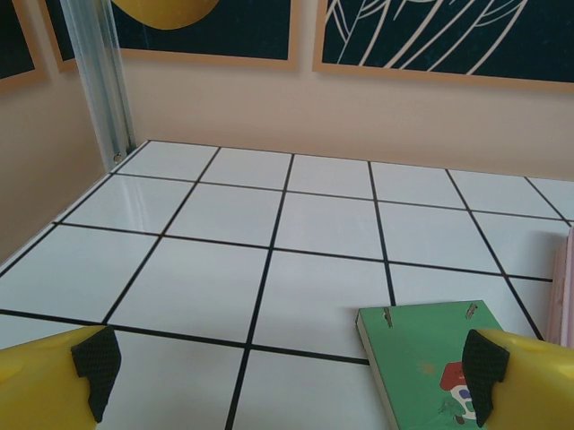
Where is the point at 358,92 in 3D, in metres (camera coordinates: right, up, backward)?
(0.091, 0.156, -0.443)

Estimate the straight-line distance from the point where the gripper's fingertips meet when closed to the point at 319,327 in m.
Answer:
0.16

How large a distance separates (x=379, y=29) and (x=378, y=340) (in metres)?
0.35

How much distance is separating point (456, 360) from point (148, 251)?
0.796 ft

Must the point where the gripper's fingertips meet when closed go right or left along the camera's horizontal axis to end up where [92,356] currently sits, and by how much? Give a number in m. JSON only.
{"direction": "left", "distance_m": 0.047}

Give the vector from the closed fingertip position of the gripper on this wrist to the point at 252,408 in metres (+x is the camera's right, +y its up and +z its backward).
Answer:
(-0.020, -0.072, -0.101)

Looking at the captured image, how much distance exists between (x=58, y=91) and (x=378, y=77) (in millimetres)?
371

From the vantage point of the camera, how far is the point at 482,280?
0.949 ft

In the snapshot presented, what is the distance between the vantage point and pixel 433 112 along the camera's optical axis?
0.45 m

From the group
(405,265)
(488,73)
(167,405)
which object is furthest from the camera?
(488,73)

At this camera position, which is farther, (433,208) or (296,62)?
(296,62)

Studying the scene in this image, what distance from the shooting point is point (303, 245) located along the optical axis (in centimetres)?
31.6

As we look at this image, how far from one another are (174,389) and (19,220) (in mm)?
262

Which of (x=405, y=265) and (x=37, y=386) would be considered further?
(x=405, y=265)

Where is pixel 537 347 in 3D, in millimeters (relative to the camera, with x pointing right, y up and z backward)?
(56, -29, -78)

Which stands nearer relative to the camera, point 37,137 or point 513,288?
point 513,288

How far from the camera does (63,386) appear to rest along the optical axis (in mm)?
73

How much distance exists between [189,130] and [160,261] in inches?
10.11

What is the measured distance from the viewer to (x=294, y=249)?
1.020ft

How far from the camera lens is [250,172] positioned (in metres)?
0.43

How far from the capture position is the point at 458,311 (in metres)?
0.24

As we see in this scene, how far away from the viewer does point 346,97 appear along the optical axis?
0.45m

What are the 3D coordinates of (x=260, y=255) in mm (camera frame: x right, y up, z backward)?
(-21, -33, -302)

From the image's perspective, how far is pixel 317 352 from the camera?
0.23m

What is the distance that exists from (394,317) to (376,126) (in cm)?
29.9

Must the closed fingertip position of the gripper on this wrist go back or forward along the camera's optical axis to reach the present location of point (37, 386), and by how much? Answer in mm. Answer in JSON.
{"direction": "back", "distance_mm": 28}

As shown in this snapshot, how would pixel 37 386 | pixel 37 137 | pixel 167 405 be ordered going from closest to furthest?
pixel 37 386
pixel 167 405
pixel 37 137
